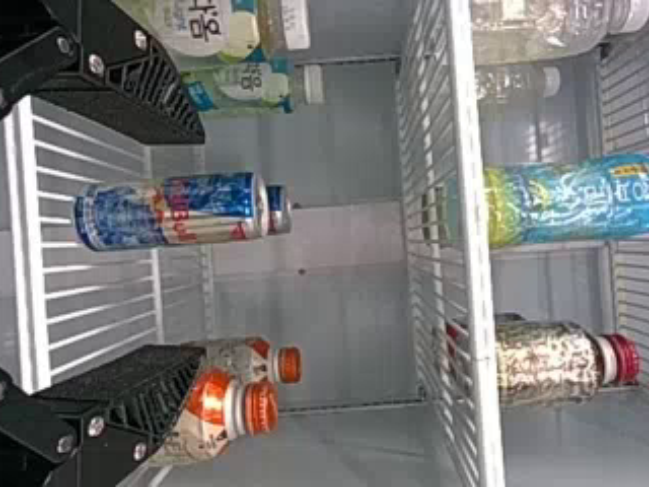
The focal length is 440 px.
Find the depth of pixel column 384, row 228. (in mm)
600 millimetres
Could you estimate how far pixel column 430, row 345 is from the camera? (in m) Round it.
0.49 metres
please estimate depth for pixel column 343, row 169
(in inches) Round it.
24 inches
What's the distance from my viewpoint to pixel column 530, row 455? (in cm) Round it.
41 centimetres
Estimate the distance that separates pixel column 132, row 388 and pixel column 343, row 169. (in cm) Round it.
50 centimetres
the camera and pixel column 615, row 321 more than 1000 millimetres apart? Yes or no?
no
